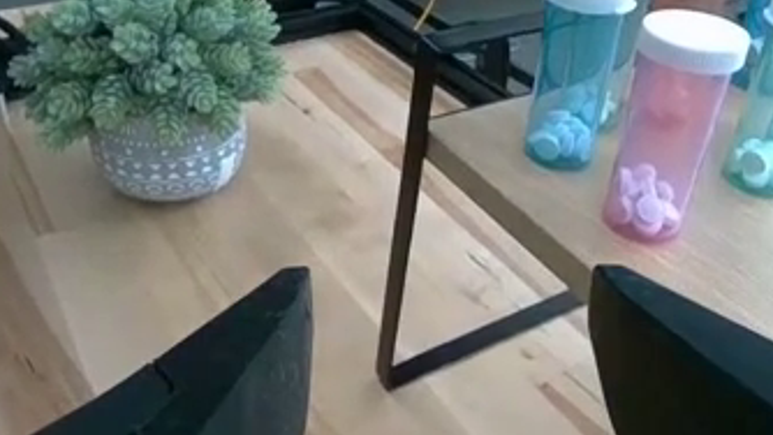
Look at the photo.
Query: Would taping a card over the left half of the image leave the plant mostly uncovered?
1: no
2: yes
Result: 1
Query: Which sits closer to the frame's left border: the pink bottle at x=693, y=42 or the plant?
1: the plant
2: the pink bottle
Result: 1
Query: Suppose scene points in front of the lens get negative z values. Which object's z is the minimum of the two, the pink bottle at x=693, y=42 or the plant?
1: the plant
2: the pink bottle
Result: 1
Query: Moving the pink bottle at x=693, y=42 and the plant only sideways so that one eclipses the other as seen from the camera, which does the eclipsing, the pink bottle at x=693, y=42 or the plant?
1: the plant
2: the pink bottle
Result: 2
